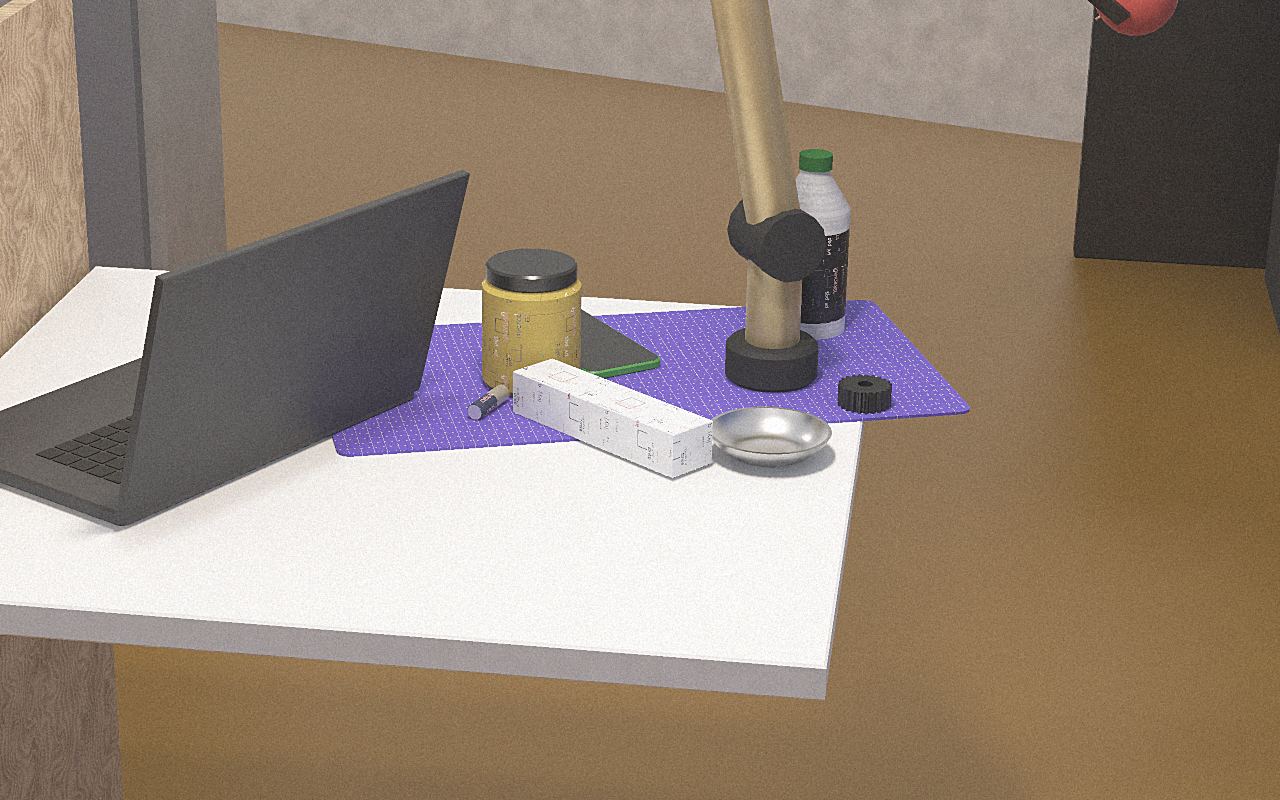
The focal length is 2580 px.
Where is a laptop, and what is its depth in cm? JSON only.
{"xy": [247, 360], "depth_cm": 194.5}
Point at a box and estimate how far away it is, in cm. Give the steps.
Pixel: (613, 417)
Opposite edges: (600, 448), (623, 387)
Span in pixels = √((623 − 600)² + (448 − 387)²) = 65 px
Physical span ≈ 5.4 cm
Depth = focal length × physical span / span in pixels = 2580 × 5.4 / 65 = 214.3 cm
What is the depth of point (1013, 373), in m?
4.168
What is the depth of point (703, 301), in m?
4.464
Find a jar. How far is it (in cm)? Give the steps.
Pixel: (529, 312)
Opposite edges: (482, 322), (580, 322)
Span in pixels = 580 − 482 = 98 px
Physical span ≈ 8.2 cm
Depth = focal length × physical span / span in pixels = 2580 × 8.2 / 98 = 215.9 cm
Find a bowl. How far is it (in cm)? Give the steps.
Pixel: (770, 435)
Opposite edges: (712, 437), (830, 437)
Span in pixels = 830 − 712 = 118 px
Physical span ≈ 9.5 cm
Depth = focal length × physical span / span in pixels = 2580 × 9.5 / 118 = 207.7 cm
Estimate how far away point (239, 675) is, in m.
3.159
